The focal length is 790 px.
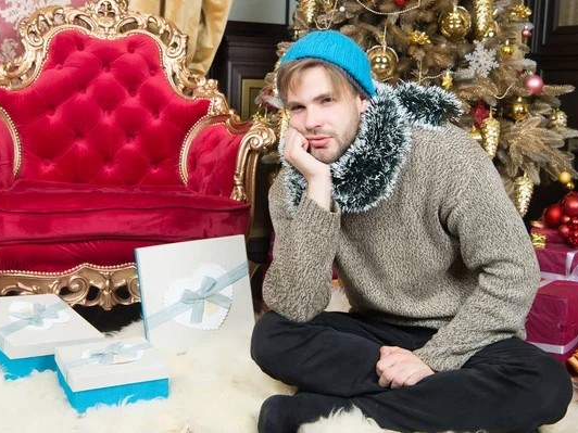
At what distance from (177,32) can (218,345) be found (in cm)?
152

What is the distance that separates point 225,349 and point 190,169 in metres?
1.04

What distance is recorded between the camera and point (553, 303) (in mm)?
2326

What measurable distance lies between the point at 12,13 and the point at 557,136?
2325mm

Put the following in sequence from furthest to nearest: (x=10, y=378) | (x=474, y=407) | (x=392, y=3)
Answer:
1. (x=392, y=3)
2. (x=10, y=378)
3. (x=474, y=407)

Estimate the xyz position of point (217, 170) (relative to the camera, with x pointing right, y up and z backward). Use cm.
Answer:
(-26, 16, -281)

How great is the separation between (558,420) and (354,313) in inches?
21.9

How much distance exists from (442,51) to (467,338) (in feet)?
5.17

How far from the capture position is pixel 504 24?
125 inches

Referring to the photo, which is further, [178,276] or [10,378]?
[178,276]

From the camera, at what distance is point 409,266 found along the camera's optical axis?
1.78m

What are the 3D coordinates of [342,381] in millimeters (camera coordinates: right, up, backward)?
(117, -359, -1711)

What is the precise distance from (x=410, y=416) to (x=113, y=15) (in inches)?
89.2

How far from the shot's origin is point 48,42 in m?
3.10

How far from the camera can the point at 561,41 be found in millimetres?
3892

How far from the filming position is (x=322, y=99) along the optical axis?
172cm

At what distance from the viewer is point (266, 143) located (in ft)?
9.07

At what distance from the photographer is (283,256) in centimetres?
178

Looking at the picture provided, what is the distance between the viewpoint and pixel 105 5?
3199 mm

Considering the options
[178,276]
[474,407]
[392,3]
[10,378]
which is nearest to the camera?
[474,407]

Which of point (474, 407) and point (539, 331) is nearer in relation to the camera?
point (474, 407)

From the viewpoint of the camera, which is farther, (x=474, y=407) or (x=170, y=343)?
(x=170, y=343)

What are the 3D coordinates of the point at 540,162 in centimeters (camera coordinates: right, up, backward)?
(100, 22, -313)
